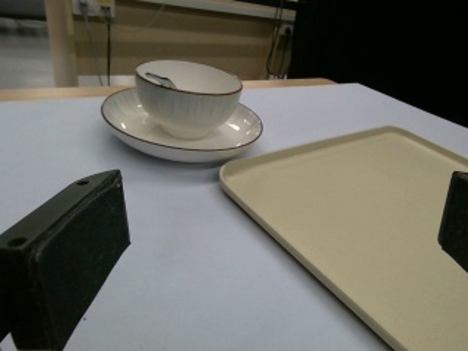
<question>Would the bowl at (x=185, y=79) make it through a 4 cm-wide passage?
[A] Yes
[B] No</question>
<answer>B</answer>
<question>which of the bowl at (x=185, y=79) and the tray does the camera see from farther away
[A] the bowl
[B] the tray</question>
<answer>A</answer>
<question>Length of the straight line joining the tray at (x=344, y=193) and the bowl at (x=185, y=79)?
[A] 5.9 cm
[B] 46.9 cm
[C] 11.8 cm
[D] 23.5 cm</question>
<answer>D</answer>
